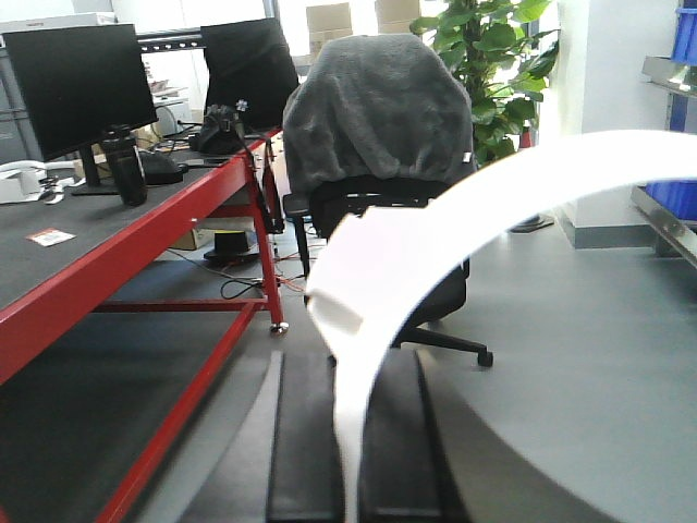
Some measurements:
Tip to tip, the dark bottle measures about twenty centimetres.
The range from the camera to the dark bottle is one hundred thirty-six centimetres.
